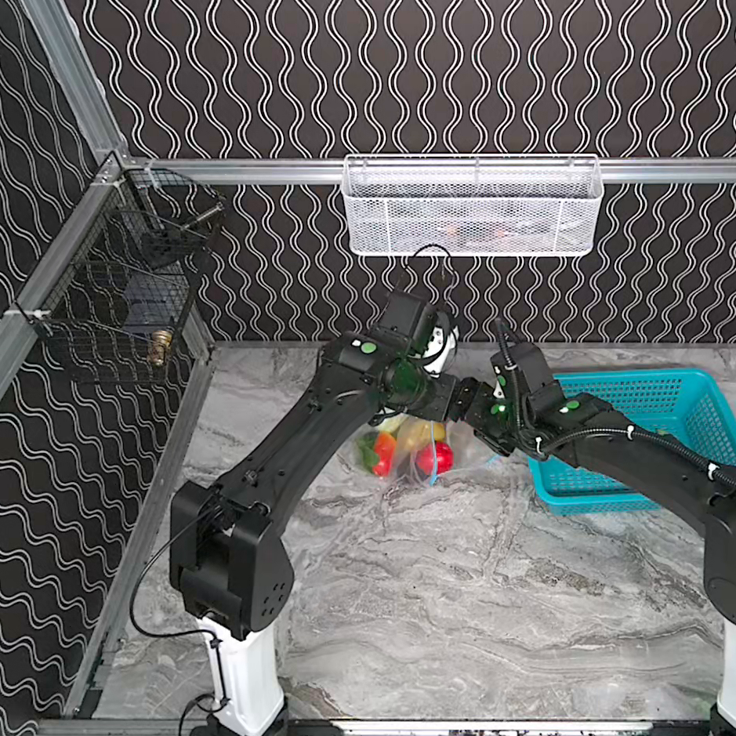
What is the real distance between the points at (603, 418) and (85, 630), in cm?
82.9
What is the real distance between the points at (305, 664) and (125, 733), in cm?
24.7
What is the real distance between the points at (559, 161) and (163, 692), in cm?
99.5
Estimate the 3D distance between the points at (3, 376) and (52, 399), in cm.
13.4
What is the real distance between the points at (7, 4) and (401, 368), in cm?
68.7
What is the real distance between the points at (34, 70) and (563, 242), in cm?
76.8
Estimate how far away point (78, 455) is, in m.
0.857
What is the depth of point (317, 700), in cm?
80.7
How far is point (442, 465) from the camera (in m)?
0.961
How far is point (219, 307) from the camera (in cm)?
120.5
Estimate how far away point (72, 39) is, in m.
0.802
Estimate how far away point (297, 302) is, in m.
1.200
